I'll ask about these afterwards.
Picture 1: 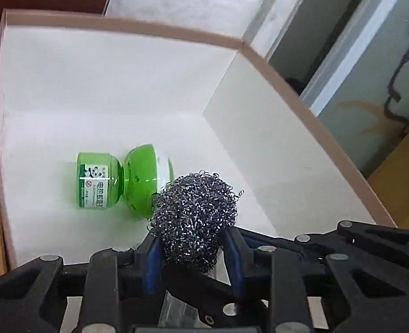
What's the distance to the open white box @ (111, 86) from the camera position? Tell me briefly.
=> 0.317m, roughly.
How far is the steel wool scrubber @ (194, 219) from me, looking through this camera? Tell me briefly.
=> 0.140m or so.
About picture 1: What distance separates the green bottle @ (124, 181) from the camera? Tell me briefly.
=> About 0.261m.
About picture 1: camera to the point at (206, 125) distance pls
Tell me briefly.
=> Maybe 0.407m.
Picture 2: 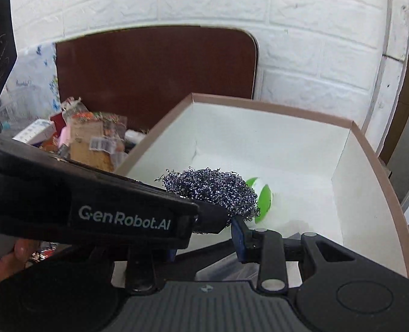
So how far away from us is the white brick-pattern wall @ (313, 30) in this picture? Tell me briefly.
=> About 0.270m from the camera.
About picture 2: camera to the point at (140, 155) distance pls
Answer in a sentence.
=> It's roughly 0.223m from the lens.
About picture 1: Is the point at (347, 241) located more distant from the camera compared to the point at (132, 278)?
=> Yes.
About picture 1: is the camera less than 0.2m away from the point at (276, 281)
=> Yes.
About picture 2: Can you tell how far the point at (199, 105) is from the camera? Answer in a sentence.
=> The point at (199, 105) sits about 0.337m away.
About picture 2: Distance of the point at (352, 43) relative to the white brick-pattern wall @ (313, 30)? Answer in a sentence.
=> It comes to 0.067m.
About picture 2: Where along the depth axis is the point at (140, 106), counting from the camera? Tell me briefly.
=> About 0.408m.
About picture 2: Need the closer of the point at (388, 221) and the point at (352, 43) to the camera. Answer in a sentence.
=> The point at (388, 221) is closer.
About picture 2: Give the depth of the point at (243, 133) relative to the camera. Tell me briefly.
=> Depth: 0.347m.
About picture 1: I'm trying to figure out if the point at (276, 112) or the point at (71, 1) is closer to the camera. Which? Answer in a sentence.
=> The point at (71, 1) is closer to the camera.
